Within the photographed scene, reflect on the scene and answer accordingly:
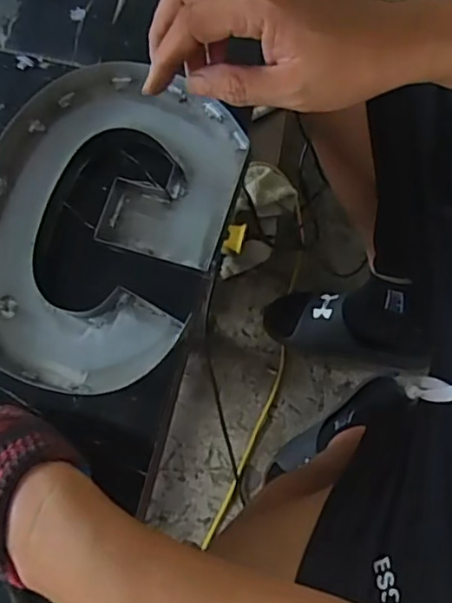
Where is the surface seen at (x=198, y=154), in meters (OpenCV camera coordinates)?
(-0.022, -0.120, 0.477)

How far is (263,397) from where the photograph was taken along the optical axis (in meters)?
1.025

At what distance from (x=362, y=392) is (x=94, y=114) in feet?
2.011

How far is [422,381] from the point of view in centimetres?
52.0

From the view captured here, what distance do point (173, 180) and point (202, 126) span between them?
0.055 m

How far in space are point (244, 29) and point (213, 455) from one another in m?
0.814

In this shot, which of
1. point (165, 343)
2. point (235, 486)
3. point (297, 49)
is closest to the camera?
point (297, 49)

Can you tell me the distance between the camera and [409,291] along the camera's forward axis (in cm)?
84.4

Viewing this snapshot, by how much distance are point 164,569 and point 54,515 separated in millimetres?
65

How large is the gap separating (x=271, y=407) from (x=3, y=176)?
25.74 inches

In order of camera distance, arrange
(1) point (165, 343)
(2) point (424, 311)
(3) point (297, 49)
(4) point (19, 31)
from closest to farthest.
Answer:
(3) point (297, 49), (1) point (165, 343), (4) point (19, 31), (2) point (424, 311)

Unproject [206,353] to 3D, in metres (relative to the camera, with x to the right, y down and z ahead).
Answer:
(-0.031, 0.088, 1.039)

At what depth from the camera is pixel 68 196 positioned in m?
0.482

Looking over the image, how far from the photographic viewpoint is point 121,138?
48.2cm

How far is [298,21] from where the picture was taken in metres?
0.298

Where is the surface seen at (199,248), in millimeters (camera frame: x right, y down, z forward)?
(-20, -42, 465)

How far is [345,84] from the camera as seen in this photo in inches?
12.59

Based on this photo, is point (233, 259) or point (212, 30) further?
point (233, 259)

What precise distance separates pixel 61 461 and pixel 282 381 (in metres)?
0.702

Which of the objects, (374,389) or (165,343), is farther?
(374,389)

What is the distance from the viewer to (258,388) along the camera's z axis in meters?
1.027

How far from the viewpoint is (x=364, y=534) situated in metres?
0.591

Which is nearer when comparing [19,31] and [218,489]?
[19,31]
